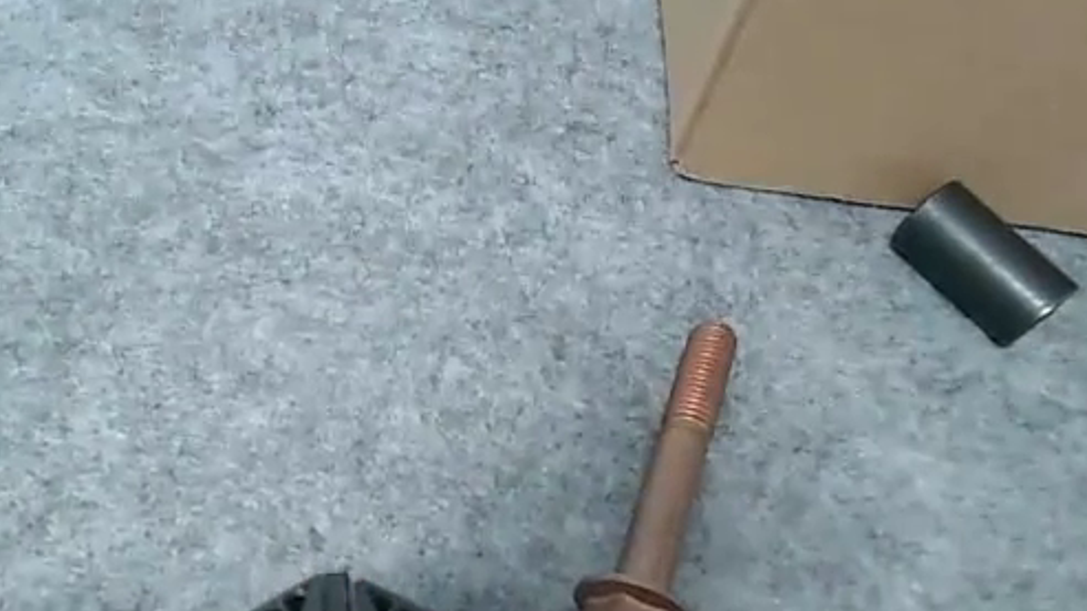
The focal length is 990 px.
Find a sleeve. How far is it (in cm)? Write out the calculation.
Position in the image: (982, 263)
Opposite edges: (917, 206), (1041, 319)
Apparent span = √((1041 − 917)² + (319 − 206)²) = 168 px
Actual span ≈ 3.4 cm
Depth = focal length × actual span ÷ apparent span = 990 × 3.4 ÷ 168 = 20.0 cm
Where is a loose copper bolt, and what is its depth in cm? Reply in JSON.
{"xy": [662, 486], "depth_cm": 18.3}
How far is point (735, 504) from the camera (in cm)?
19.3
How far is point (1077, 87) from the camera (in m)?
0.196
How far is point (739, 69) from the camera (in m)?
0.197
